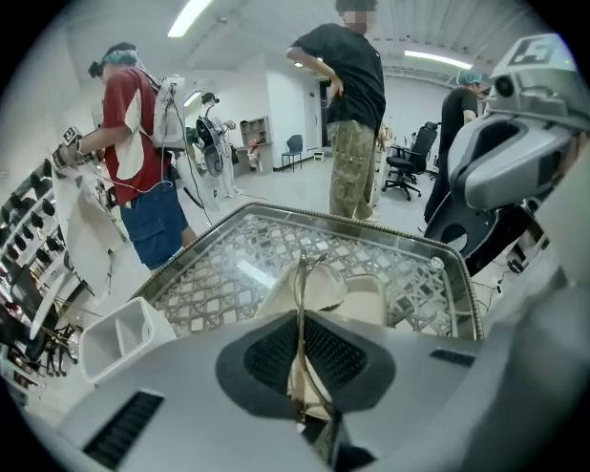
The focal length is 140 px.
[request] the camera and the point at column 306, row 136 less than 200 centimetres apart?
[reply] Nope.
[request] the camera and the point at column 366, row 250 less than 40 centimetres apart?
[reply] Yep.
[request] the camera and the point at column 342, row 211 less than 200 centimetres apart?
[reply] Yep.
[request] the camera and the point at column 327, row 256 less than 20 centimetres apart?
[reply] Nope.
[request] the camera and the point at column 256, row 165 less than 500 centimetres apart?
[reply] Yep.
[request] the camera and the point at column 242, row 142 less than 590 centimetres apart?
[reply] Yep.
